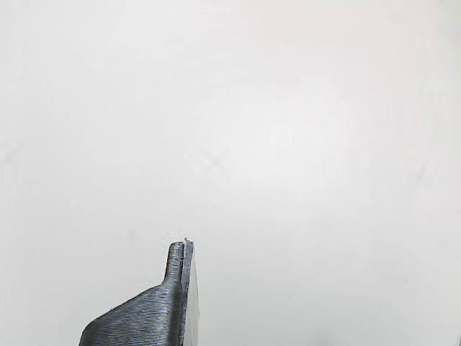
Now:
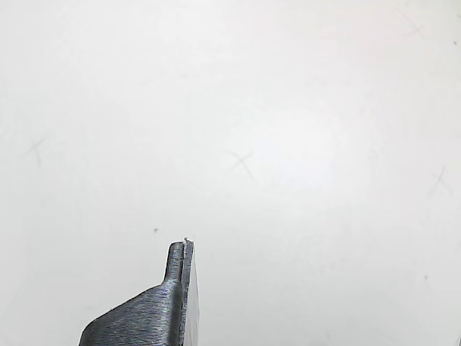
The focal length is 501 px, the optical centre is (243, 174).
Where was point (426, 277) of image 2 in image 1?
[417, 283]
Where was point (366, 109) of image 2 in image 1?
[353, 107]
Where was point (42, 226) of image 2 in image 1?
[23, 240]
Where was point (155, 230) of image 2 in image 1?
[136, 241]
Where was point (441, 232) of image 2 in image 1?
[433, 235]
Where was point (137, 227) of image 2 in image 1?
[117, 239]
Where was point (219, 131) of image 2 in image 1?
[199, 136]
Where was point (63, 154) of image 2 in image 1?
[41, 165]
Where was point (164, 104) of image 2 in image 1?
[142, 109]
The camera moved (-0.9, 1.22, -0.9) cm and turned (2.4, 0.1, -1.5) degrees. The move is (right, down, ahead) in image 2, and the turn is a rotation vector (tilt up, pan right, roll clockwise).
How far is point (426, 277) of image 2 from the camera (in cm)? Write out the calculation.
Same point in image 1: (417, 283)
Lens distortion: too large to triangulate
Depth ≈ 22.2 cm
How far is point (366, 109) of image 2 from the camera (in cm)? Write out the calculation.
Same point in image 1: (353, 107)
Lens distortion: small
Without the rotation = (353, 107) rotated by (-2.4, -0.1, 1.5) degrees = (353, 131)
Shift in y = 131 − 109 = 22 px
Pixels from centre = 131 − 174 = -43 px
Depth = (focal length × move down − pixels from centre × move ahead) ÷ shift = (501 × 1.22 − (-43) × (-0.9)) ÷ 22 = (611.22 − 38.7) ÷ 22 = 572.52 ÷ 22 = 26.0 cm
